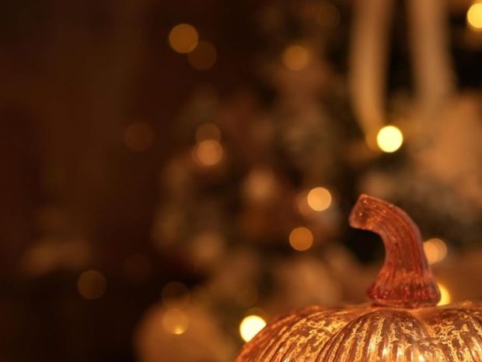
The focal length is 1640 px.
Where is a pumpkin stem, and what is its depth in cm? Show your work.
Location: (399, 254)
Endpoints: (369, 195), (418, 307)
Size in pixels = √((418 − 369)² + (307 − 195)²) = 122 px
Real size ≈ 4.6 cm
Distance = focal length × real size / size in pixels = 1640 × 4.6 / 122 = 61.8 cm
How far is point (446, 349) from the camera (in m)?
0.59
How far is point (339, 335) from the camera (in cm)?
59.9
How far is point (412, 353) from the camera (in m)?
0.59
